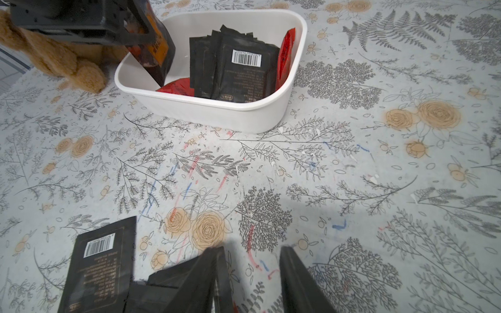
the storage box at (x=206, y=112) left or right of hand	Left.
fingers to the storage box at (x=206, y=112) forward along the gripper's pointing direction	5.7 inches.
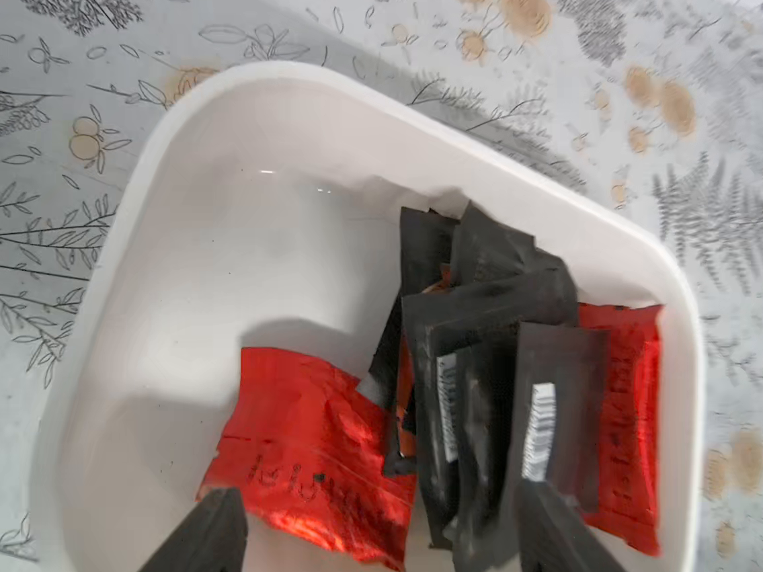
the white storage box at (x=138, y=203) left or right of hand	Left.
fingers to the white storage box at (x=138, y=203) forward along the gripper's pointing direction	2.1 inches.
